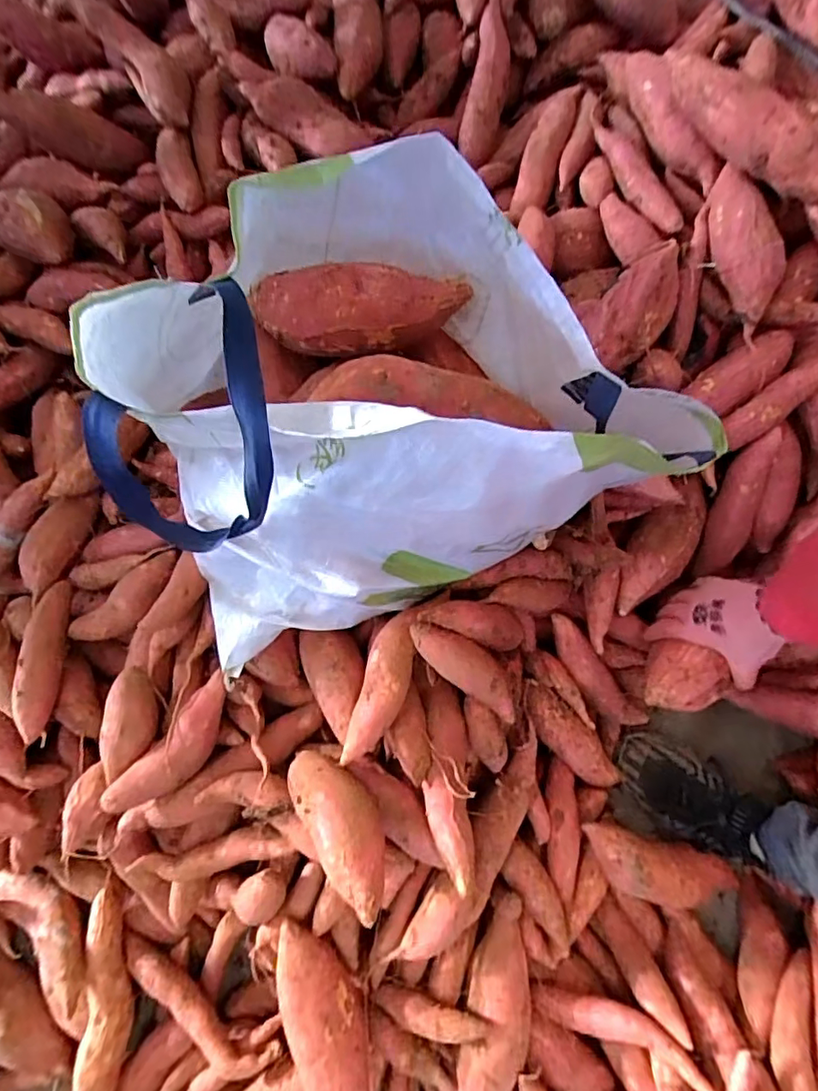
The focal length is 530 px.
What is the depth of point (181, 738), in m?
0.502
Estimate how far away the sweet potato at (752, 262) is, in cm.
56.1
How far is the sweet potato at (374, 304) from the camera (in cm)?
44.4
